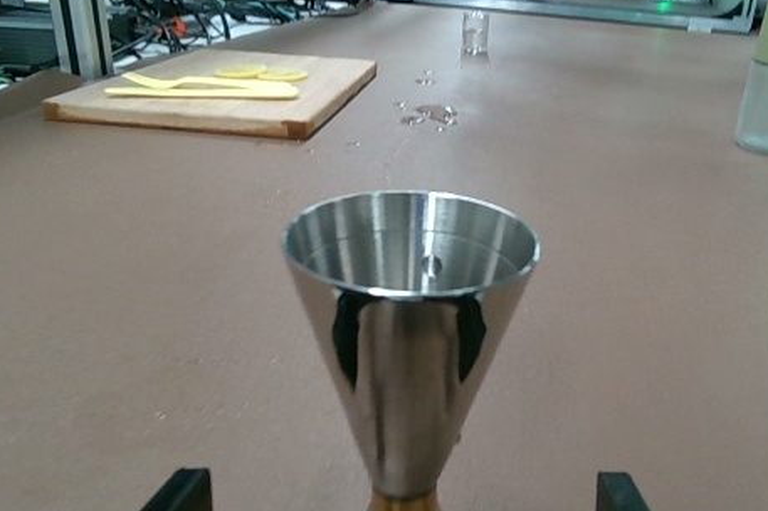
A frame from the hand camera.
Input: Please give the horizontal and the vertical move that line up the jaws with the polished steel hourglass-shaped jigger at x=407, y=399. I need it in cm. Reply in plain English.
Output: Adjust 0.3 centimeters to the right and 3.7 centimeters up.
